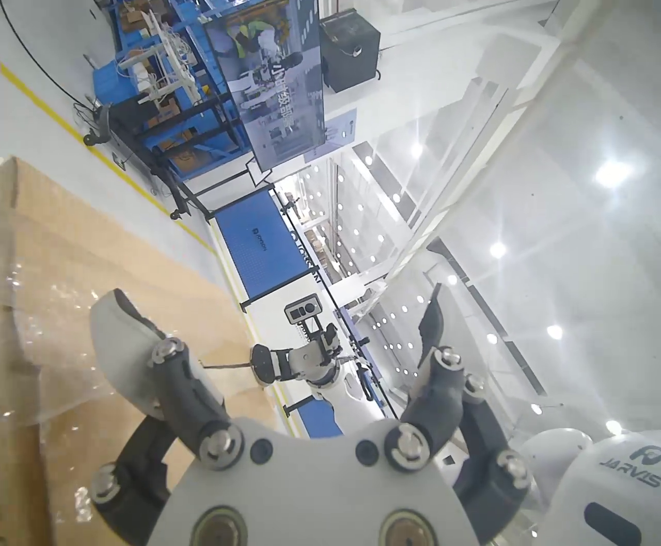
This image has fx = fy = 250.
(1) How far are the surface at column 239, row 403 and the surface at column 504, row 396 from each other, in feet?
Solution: 20.8 ft.
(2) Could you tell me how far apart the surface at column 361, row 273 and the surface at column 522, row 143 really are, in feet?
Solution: 12.5 ft.
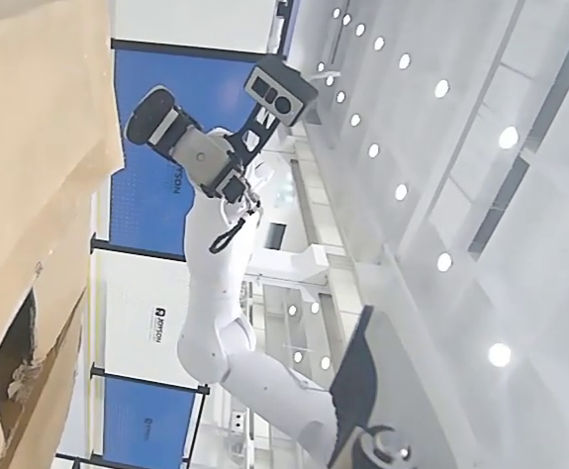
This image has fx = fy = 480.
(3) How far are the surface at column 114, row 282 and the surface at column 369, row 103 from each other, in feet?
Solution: 16.7 ft.
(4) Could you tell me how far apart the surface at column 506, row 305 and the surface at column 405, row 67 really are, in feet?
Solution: 10.8 ft.
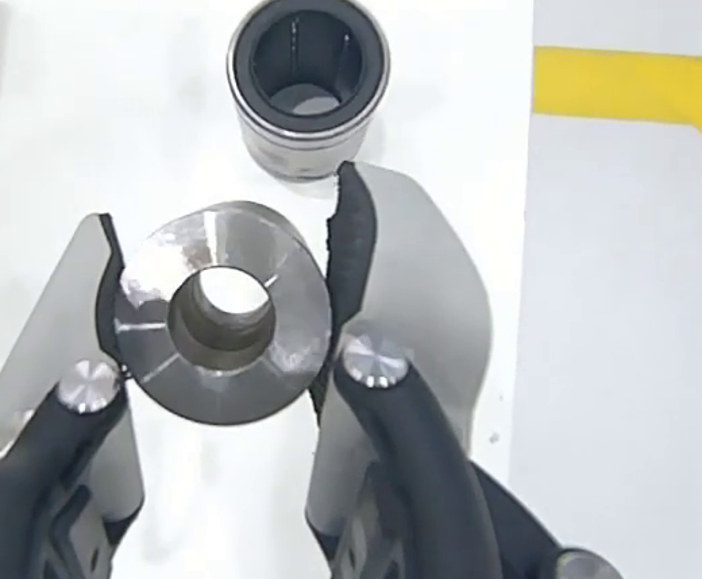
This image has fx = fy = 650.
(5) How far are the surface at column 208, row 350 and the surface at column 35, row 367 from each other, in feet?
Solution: 0.1 ft.
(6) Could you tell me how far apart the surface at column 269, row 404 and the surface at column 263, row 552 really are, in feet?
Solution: 0.6 ft.
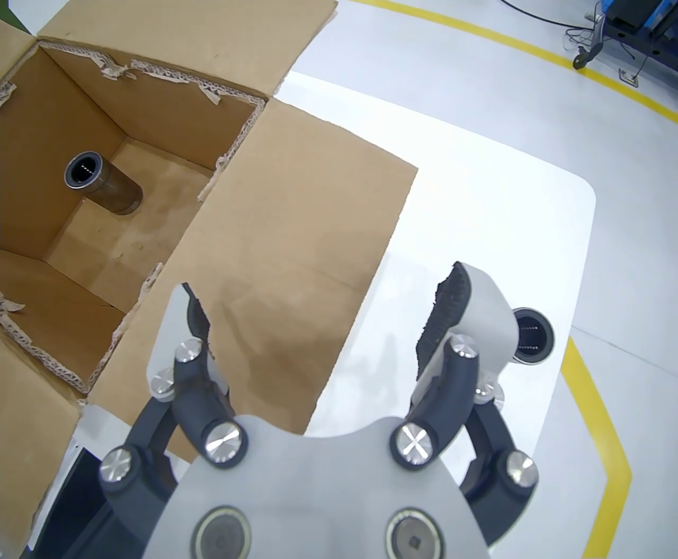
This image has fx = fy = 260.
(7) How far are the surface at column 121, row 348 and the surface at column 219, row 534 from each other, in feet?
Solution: 0.5 ft.
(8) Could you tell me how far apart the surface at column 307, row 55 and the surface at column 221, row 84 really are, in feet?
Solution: 4.8 ft.
